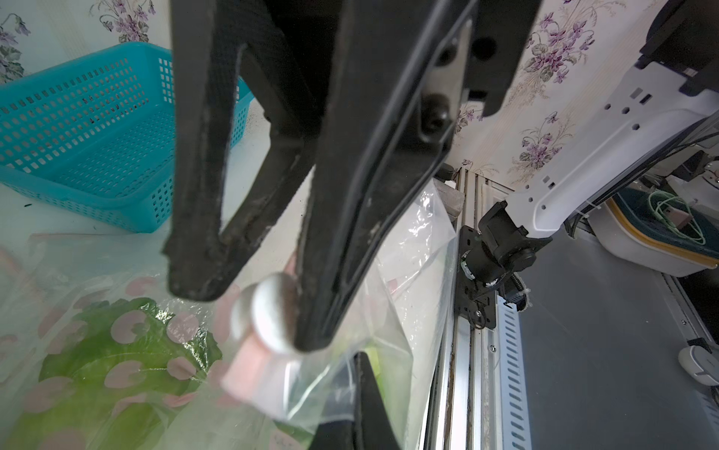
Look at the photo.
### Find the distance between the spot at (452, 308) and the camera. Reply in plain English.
Depth: 431 mm.

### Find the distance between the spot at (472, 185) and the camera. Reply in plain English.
Depth: 665 mm.

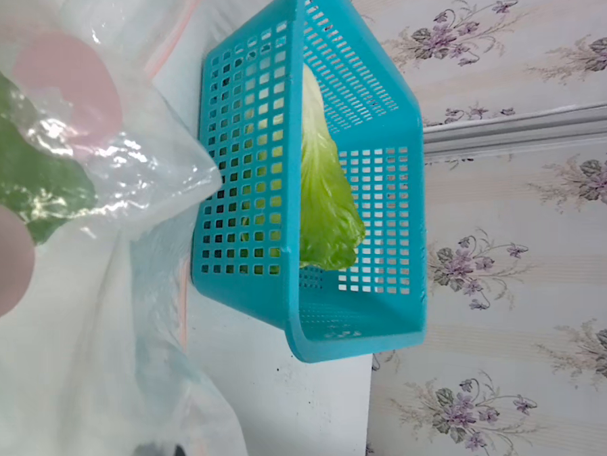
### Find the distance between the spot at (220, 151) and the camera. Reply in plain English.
Depth: 348 mm.

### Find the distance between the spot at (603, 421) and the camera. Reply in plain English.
Depth: 735 mm.

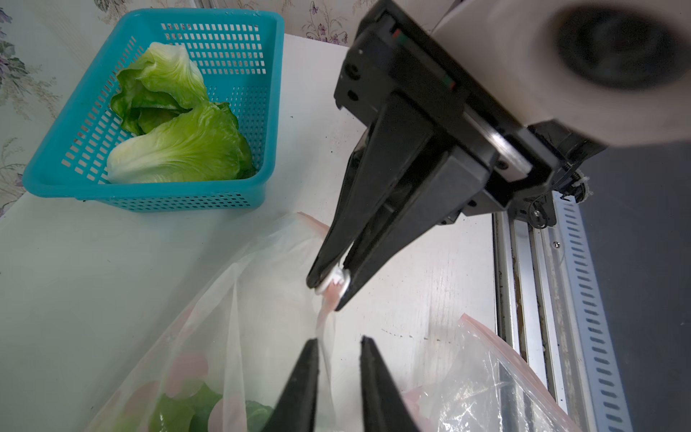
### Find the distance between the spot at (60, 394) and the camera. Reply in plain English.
Depth: 260 mm.

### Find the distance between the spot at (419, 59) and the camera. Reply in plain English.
Depth: 90 mm.

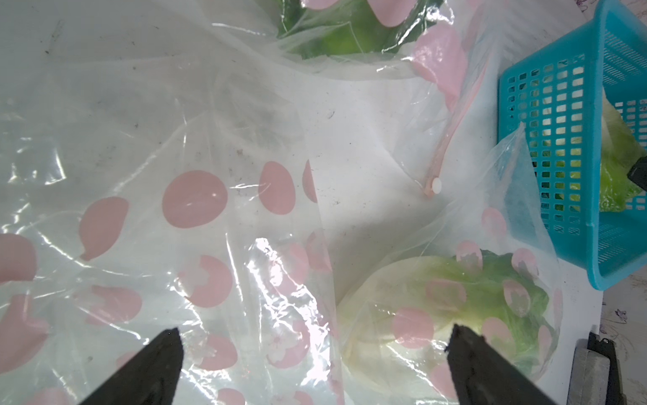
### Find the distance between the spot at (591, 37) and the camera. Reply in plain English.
Depth: 251 mm.

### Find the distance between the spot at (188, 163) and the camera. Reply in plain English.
Depth: 175 mm.

